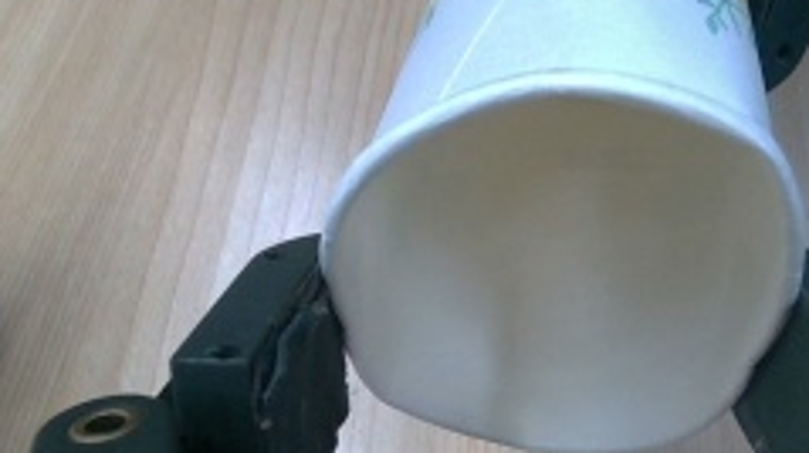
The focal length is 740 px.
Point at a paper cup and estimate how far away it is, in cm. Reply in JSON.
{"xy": [563, 245], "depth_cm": 8.6}
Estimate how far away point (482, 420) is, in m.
0.10
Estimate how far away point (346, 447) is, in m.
0.20
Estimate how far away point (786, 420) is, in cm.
8.9
